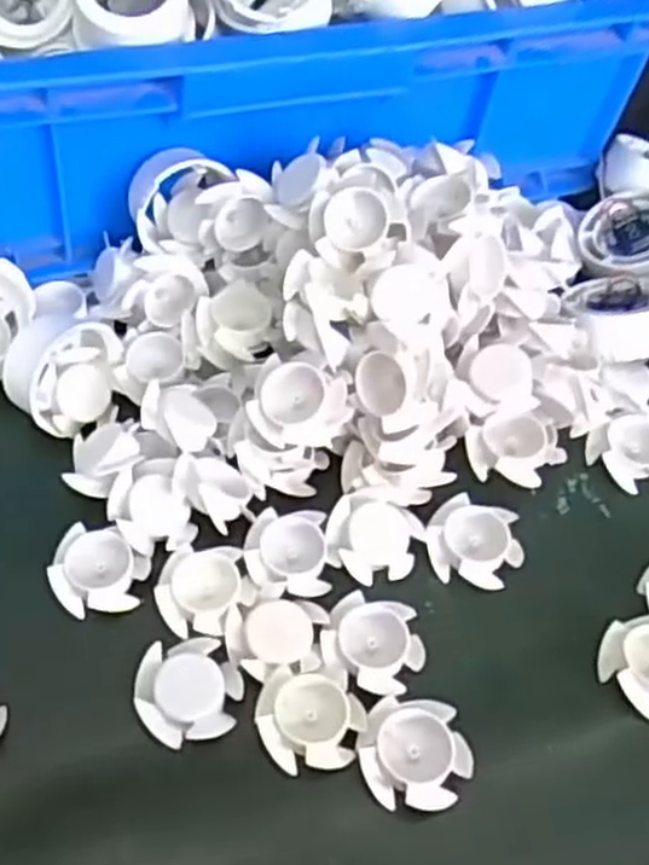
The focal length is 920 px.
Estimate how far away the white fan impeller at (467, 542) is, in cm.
39.8
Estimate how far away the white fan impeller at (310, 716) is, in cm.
34.8
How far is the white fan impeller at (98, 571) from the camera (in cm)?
38.6
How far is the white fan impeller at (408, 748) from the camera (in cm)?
34.1
